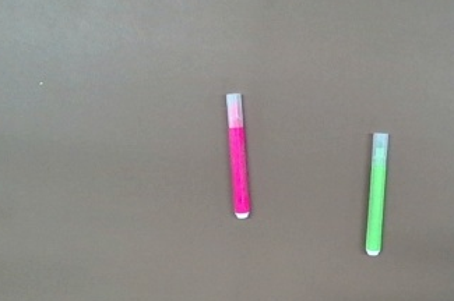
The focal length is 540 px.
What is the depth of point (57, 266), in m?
0.60
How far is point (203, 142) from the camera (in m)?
0.57
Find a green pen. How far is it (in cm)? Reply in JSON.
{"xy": [380, 138], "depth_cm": 56.5}
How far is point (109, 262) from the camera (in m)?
0.60
